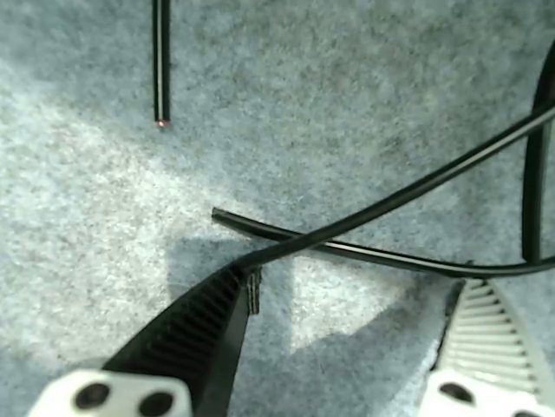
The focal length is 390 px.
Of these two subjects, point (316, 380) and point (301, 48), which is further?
point (316, 380)

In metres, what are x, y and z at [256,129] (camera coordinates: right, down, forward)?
(-0.006, -0.024, 0.116)

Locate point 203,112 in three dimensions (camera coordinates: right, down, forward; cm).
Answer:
(-2.2, -2.8, 11.3)

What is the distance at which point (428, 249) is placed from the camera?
0.420ft

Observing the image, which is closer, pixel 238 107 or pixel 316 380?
pixel 238 107

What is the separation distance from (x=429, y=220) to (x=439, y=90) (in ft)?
0.13

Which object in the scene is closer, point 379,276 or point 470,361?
point 470,361

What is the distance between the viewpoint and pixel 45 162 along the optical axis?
0.11 metres

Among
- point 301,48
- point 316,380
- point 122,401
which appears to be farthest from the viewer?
point 316,380

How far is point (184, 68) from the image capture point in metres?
0.11

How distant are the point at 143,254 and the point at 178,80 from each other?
0.05 meters

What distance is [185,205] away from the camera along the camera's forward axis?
118mm

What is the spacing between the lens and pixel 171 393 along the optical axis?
0.234 feet

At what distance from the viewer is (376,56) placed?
4.57 inches

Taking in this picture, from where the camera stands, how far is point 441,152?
0.408 ft

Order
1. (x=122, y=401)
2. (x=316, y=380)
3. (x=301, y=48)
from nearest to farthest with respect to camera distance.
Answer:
(x=122, y=401), (x=301, y=48), (x=316, y=380)

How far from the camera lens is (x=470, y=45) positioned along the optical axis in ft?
0.39

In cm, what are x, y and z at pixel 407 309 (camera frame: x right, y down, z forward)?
(4.3, 3.3, 13.1)

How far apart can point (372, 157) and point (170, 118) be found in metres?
0.06

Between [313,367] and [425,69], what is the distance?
0.10m

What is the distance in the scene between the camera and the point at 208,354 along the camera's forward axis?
3.49 inches

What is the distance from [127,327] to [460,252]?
4.35 inches
